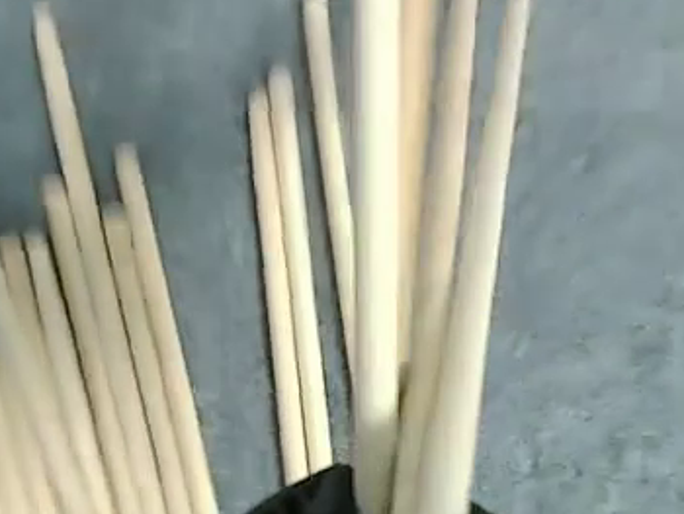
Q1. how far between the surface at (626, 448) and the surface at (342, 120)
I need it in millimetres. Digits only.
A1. 109

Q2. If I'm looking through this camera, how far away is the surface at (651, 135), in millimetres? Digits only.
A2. 226

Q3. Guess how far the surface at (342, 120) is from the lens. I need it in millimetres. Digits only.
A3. 224

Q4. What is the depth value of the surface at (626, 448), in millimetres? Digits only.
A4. 215

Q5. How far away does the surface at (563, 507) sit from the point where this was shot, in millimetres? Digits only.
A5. 213

